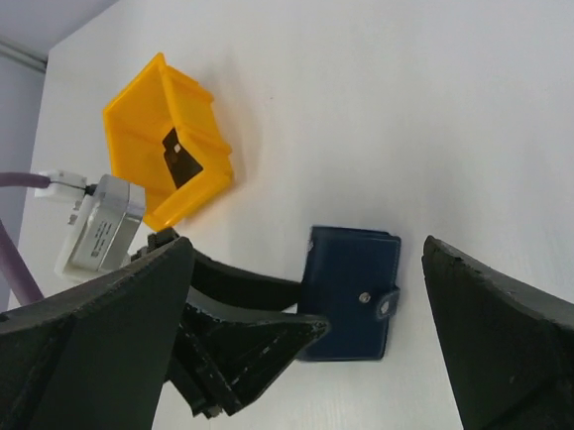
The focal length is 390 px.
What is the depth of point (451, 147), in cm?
33.2
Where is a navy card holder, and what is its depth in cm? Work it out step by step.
Pixel: (349, 280)
Edge pixels: (343, 360), (354, 229)
Size in the image = sqrt((354 - 343)^2 + (360 - 229)^2) = 131 px
True size ≈ 10.3 cm
Distance = focal length * true size / size in the image = 390 * 10.3 / 131 = 30.7 cm
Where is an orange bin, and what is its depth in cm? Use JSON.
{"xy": [169, 148], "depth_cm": 52.2}
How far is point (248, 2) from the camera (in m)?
0.517
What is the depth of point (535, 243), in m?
0.284
